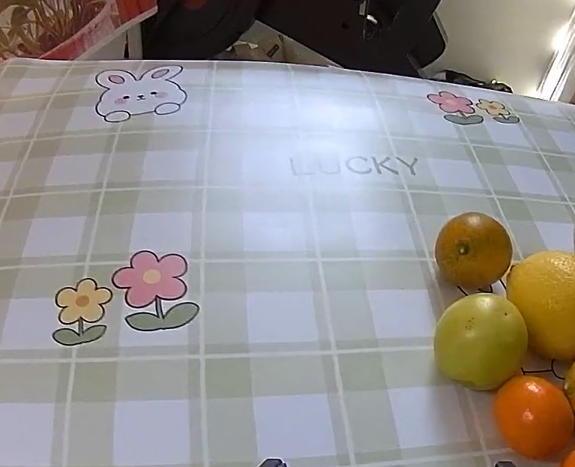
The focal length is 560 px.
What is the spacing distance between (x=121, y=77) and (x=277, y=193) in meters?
0.187

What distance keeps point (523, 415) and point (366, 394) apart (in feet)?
0.233

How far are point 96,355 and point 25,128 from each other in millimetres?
206

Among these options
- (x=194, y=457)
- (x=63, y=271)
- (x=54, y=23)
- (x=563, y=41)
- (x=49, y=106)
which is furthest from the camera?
(x=563, y=41)

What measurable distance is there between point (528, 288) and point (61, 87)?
36.4cm

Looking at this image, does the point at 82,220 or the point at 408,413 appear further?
the point at 82,220

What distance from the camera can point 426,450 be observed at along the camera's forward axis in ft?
0.742

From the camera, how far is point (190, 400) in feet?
0.774

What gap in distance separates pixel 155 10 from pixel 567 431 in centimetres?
111.7

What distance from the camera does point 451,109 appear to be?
434 mm

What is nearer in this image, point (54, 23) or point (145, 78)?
point (145, 78)

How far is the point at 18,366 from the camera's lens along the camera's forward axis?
0.782 feet

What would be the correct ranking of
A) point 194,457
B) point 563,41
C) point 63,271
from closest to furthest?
point 194,457, point 63,271, point 563,41

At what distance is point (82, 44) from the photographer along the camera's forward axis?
94.0 cm

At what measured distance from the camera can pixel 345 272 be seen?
296mm

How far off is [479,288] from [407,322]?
2.01 inches

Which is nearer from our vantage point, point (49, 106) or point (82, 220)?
point (82, 220)

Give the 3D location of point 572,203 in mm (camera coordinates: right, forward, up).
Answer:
(198, 365, 27)

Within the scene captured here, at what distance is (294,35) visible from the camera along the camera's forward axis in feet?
3.752

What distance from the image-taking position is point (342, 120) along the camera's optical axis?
1.314 feet

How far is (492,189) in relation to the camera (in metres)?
0.362

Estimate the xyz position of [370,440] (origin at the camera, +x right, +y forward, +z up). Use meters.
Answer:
(0.034, 0.228, -0.088)

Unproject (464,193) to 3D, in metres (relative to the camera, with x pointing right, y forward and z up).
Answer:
(0.113, 0.355, 0.028)
